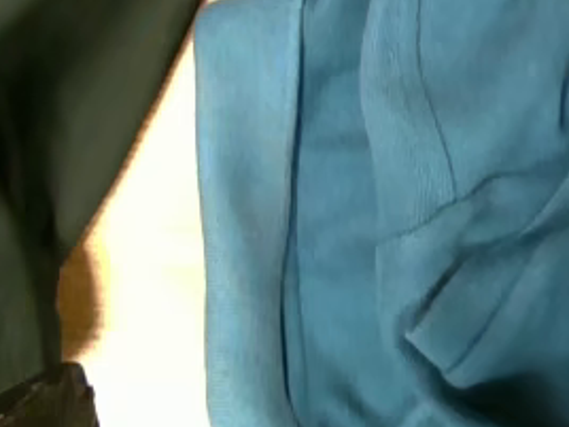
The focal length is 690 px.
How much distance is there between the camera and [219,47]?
23.8 centimetres

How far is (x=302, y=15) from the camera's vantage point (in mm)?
230

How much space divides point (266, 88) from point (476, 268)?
0.308ft

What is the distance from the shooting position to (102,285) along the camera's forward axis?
281 mm

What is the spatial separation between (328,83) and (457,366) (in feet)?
0.349

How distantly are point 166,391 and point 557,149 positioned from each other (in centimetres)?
17.5

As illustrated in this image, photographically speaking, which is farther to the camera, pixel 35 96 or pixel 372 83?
pixel 35 96

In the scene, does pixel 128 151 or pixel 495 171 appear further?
pixel 128 151

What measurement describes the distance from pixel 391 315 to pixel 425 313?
0.038 ft

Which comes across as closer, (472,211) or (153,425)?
(472,211)

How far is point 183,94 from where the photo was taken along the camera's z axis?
26.2 centimetres

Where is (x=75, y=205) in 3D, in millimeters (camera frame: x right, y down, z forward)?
(-73, -4, 269)

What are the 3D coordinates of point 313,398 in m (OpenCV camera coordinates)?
(0.012, 0.069, 0.270)

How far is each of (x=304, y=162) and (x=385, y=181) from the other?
0.042m

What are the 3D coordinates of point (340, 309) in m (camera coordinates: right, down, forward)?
(0.022, 0.036, 0.266)

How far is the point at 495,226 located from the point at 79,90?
0.153 metres

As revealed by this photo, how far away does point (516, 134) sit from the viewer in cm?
21.9

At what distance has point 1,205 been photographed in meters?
0.253

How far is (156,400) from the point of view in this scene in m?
0.288

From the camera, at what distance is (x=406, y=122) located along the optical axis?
0.213 metres

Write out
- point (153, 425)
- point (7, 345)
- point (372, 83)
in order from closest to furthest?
1. point (372, 83)
2. point (7, 345)
3. point (153, 425)

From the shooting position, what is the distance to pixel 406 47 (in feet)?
0.686

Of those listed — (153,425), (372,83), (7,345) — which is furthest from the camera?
(153,425)
